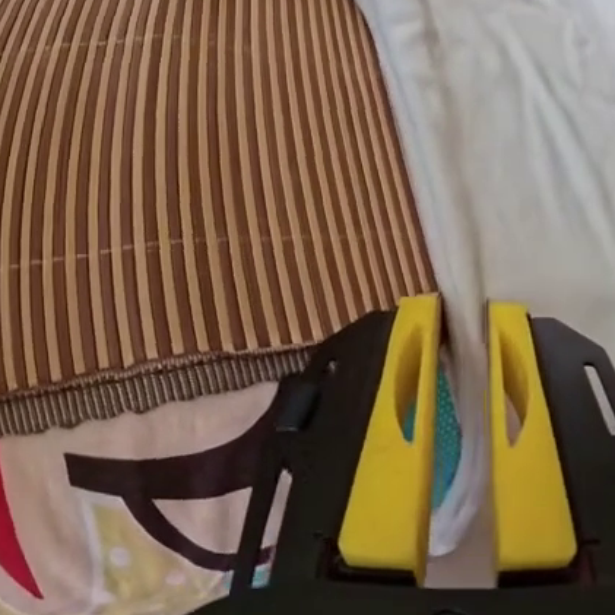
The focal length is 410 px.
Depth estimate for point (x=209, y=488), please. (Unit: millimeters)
roughly 188 millimeters
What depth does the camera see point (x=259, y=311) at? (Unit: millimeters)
roughly 210 millimeters
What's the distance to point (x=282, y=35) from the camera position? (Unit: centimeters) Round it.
roughly 25 centimeters
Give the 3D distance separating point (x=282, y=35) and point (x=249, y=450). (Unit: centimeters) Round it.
roughly 25 centimeters
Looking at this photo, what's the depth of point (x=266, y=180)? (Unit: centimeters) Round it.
roughly 23 centimeters
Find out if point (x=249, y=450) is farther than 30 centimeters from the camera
no
